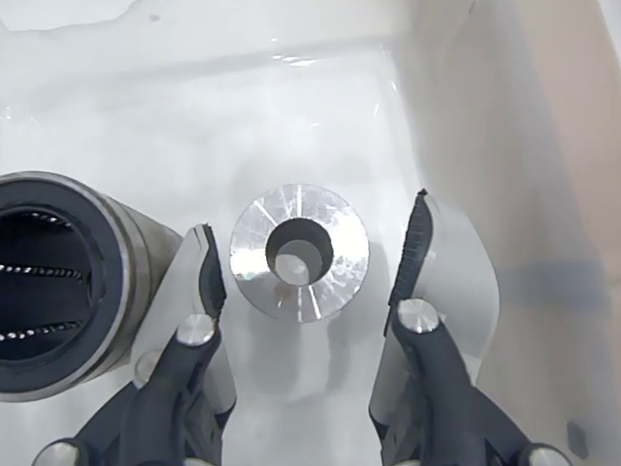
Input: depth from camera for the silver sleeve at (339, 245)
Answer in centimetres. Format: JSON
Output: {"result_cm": 10.9}
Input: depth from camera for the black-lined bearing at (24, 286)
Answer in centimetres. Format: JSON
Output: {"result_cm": 10.4}
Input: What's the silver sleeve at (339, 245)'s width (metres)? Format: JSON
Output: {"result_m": 0.038}
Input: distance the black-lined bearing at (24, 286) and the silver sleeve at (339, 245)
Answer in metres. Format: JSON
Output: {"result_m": 0.084}
